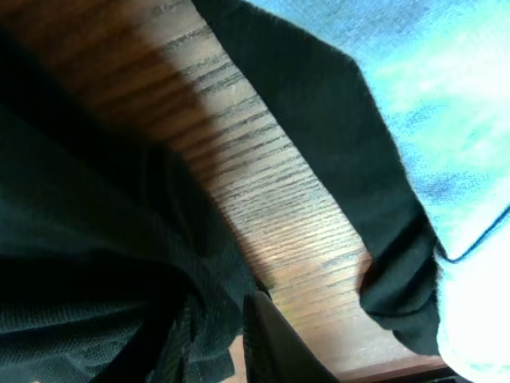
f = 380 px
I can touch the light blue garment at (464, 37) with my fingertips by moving 4 cm to the right, 7 cm up and 1 cm back.
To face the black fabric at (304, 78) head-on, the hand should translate 2 cm to the right and 6 cm up.
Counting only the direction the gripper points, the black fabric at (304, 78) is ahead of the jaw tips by 1 cm.
